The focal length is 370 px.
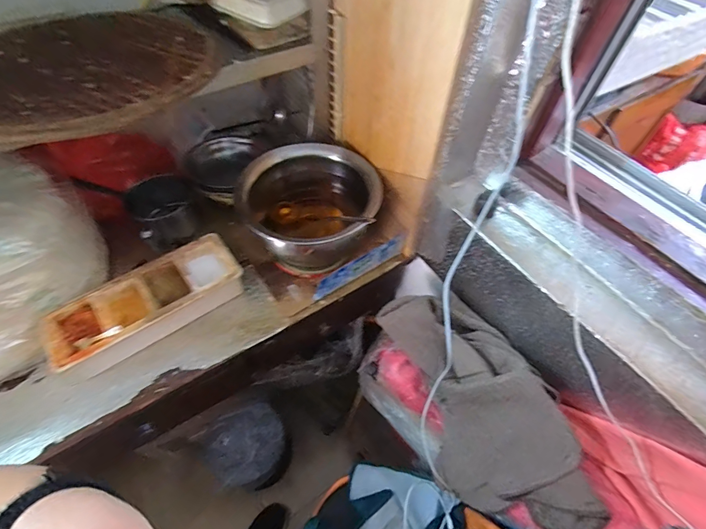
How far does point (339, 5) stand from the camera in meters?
0.59

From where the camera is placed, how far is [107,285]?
62.7 centimetres

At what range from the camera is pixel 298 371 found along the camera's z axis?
92.7 cm

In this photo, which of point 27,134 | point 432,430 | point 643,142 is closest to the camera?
point 27,134

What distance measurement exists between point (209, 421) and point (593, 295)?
1021 millimetres

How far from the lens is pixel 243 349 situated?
0.64 meters

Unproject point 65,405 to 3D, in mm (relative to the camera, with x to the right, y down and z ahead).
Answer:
(-447, 219, 572)

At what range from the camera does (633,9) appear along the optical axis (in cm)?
48.8

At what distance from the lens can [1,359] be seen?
57.6cm

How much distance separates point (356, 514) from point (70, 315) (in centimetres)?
61.3

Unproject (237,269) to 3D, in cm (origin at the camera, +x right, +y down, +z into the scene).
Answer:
(-20.2, 0.9, 64.7)

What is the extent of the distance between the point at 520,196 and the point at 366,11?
1.199 ft

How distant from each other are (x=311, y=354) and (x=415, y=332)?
0.31 meters

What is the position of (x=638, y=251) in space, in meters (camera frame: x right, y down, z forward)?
(0.383, -0.018, 0.492)

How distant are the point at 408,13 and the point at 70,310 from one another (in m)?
0.68

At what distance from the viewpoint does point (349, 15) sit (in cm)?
58.8

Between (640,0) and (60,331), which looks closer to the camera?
(640,0)

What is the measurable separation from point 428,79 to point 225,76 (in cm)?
31.1

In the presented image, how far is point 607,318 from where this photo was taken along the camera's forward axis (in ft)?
1.61

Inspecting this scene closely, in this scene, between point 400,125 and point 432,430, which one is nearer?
point 400,125

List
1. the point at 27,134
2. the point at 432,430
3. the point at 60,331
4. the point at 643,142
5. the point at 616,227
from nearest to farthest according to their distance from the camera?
the point at 27,134
the point at 616,227
the point at 60,331
the point at 432,430
the point at 643,142

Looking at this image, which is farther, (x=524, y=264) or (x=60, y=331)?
(x=60, y=331)

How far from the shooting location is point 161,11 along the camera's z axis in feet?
2.21
